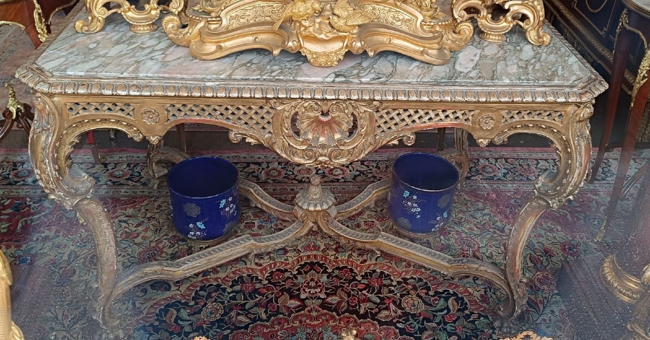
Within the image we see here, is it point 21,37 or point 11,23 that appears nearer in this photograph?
point 11,23

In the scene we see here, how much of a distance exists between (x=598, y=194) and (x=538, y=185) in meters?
0.98

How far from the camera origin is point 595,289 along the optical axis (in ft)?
5.56

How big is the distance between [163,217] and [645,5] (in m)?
1.79

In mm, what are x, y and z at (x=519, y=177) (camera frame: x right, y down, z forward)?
(872, 34, 2213)

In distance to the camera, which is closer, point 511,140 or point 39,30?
point 39,30

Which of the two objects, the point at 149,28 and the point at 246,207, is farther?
the point at 246,207

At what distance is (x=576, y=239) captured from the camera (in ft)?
6.23

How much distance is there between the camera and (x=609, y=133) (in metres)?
2.03

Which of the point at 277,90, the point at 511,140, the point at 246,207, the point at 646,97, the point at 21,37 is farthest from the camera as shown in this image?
the point at 21,37

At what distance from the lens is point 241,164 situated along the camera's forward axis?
224 cm

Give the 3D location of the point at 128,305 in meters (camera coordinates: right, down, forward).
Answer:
(-0.63, 0.44, 1.59)

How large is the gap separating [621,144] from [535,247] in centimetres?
61

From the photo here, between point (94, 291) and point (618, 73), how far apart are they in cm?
202

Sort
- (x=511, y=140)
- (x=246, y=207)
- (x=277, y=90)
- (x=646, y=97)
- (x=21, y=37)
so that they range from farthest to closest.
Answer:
(x=21, y=37), (x=511, y=140), (x=246, y=207), (x=646, y=97), (x=277, y=90)

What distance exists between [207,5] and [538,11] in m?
0.86

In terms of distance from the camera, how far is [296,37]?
1.21 m

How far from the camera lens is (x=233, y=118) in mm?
1223

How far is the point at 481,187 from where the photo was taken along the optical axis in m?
2.15

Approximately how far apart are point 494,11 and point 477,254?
0.92m

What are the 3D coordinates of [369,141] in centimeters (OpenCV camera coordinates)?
(11, -7, 125)

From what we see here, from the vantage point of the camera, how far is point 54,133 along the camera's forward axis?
1.18 meters

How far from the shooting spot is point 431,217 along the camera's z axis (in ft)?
5.86
